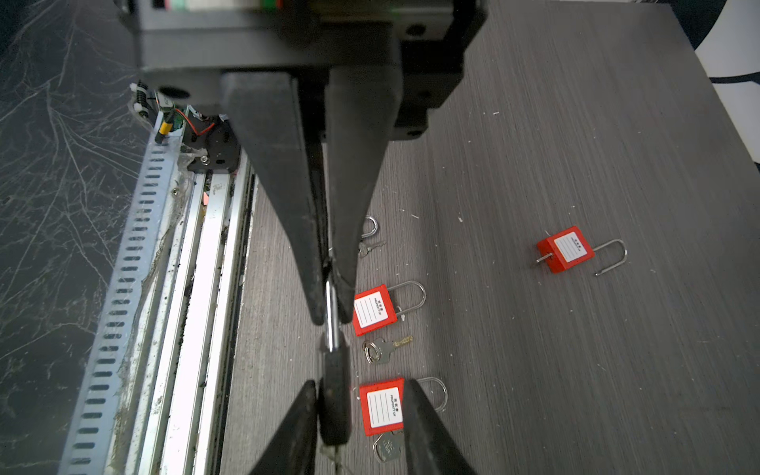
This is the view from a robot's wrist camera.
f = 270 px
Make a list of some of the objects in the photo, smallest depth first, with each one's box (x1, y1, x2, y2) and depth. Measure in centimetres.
- red padlock: [359, 377, 448, 437], 25.1 cm
- silver key: [373, 431, 404, 463], 25.6 cm
- silver key: [363, 336, 413, 364], 28.2 cm
- red padlock: [536, 226, 627, 276], 30.7 cm

